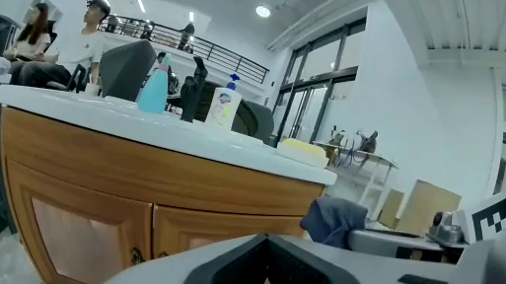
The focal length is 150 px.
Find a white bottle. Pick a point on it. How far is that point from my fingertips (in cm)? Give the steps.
Where the fingertips would meet: pixel (275, 229), depth ≈ 11.0 cm
White bottle: pixel (224, 105), depth ≈ 45.5 cm
Forward = object depth − fingertip depth = 45.5 − 11.0 = 34.5 cm
Right of the fingertips ≈ -14.0 cm
Down from the fingertips ≈ -23.5 cm
Distance = √(forward² + right² + down²) = √(34.5² + (-14.0)² + (-23.5)²) = 44.0 cm
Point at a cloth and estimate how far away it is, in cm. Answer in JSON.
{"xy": [329, 219], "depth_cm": 16.8}
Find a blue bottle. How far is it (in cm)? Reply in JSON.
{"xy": [152, 101], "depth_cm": 35.4}
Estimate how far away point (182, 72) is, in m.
4.530
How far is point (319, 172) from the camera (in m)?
0.254
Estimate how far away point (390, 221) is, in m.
1.520
